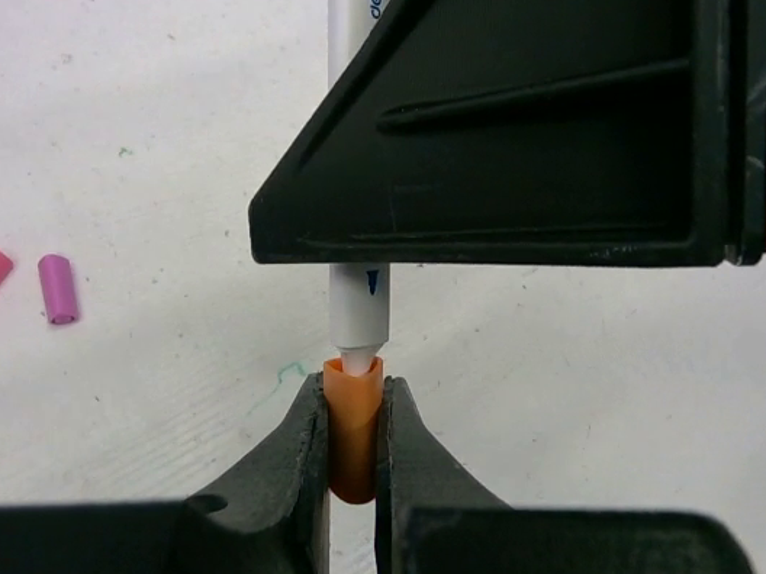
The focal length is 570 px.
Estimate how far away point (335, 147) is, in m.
0.099
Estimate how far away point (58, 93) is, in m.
0.298
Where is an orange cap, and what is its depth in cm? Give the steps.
Location: (353, 396)
Edge pixels: (353, 376), (353, 503)
Span in the image = 503 − 376 = 127 px
Physical span ≈ 2.8 cm
Distance = focal length × physical span ÷ span in the image = 570 × 2.8 ÷ 127 = 12.6 cm
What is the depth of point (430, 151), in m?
0.091
